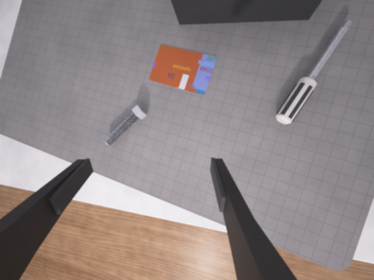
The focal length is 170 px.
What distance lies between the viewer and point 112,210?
91.6 cm

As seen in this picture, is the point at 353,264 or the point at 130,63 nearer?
the point at 130,63

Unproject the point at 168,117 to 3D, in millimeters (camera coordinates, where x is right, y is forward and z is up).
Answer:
(-25, 233, 32)

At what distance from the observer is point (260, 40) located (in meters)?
0.212

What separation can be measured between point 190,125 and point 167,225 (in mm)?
780

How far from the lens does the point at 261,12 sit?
198mm

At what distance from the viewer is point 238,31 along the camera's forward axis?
218 millimetres

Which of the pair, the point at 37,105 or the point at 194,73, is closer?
the point at 194,73

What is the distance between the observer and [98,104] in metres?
0.258

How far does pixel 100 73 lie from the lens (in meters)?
0.259

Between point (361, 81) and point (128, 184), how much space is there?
31.7cm

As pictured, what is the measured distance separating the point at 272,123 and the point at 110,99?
0.232 metres

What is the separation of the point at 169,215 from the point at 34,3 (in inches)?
16.92

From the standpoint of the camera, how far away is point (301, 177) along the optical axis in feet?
0.645

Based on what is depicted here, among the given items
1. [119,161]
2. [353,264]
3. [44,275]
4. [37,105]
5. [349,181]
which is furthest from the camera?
[44,275]

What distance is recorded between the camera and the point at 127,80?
24.9 cm

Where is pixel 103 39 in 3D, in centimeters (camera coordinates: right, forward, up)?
(-13.1, 26.1, 15.9)
